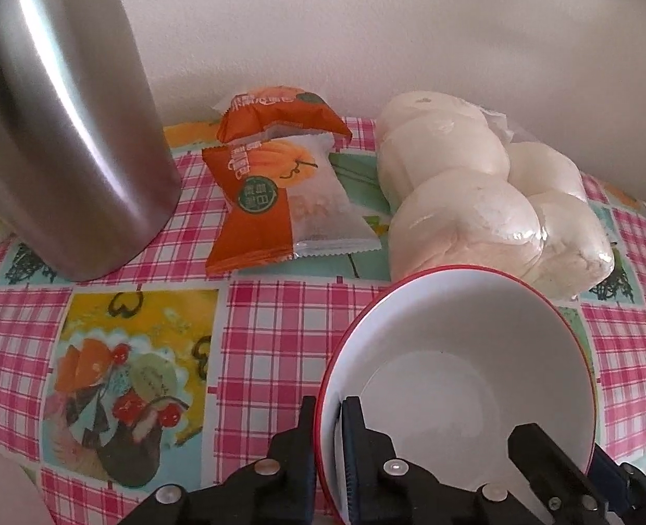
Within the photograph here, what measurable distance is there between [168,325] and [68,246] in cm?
8.4

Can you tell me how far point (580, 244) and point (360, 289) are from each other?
124mm

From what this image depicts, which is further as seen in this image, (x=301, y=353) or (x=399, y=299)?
(x=301, y=353)

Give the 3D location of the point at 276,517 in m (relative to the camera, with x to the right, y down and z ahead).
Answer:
(-0.011, 0.058, 0.056)

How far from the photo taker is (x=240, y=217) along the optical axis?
0.505 ft

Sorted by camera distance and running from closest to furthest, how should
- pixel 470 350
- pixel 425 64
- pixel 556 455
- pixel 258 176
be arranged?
pixel 556 455 < pixel 470 350 < pixel 258 176 < pixel 425 64

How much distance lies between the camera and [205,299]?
0.168 meters

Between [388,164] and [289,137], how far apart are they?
0.061m

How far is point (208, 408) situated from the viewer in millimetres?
137

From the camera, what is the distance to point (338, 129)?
8.38 inches

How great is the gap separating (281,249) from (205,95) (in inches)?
8.54

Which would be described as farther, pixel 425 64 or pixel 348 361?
pixel 425 64

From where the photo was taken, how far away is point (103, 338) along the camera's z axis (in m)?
0.153

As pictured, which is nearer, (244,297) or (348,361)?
(348,361)

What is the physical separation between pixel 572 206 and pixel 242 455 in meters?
0.213

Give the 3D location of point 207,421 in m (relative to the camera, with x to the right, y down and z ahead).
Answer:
(-0.057, 0.074, 0.133)

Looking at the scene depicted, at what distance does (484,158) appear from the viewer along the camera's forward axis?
146 mm

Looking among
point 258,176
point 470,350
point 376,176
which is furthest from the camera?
point 376,176

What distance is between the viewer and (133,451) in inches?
4.74

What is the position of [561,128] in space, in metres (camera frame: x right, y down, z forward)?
(0.274, -0.174, 0.277)

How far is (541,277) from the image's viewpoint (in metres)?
0.148

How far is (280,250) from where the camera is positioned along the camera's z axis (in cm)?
16.4

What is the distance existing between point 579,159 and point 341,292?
0.381 metres
